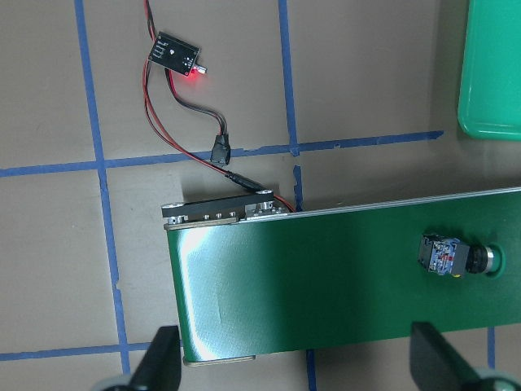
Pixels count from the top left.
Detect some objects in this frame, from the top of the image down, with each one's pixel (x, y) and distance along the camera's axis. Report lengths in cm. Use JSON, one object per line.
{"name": "black electronic module", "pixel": [168, 51], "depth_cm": 43.5}
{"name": "green plastic tray", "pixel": [489, 107], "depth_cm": 46.2}
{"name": "black cable connector", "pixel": [221, 151], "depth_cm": 45.1}
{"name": "black cable connector", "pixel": [248, 184], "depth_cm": 46.2}
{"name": "green rectangular board", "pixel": [304, 281], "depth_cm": 41.0}

